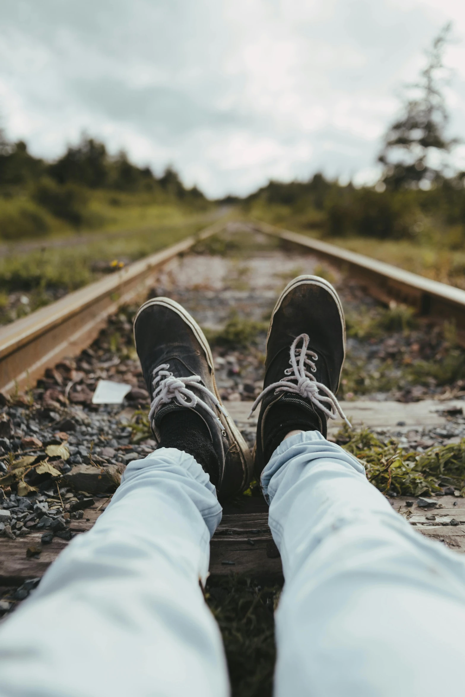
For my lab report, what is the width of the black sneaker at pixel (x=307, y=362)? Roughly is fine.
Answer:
94mm.
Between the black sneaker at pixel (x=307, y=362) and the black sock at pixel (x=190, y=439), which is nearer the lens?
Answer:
The black sock.
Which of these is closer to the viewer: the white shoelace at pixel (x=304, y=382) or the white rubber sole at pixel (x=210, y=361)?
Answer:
The white shoelace.
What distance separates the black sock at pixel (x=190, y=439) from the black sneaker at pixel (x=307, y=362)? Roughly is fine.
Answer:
201mm.
